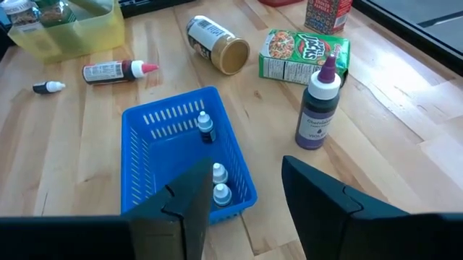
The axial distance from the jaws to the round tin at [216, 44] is 0.28 metres.
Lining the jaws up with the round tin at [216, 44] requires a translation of 0.03 metres left and 0.05 metres up.
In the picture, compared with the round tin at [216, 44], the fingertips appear lower.
